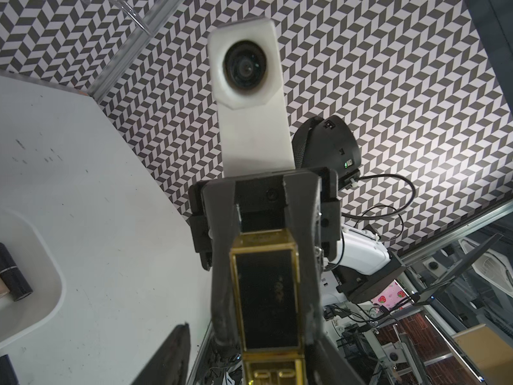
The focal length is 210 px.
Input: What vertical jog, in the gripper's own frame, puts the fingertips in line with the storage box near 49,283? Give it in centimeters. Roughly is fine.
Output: The up/down offset of the storage box near 49,283 from the tool axis, in the tool frame, is 13 cm down.
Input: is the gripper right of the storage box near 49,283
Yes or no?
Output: yes
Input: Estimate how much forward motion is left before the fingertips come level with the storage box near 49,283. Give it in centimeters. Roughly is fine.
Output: Only counting the approach direction, the storage box near 49,283 is forward of the fingertip plane by 16 cm.
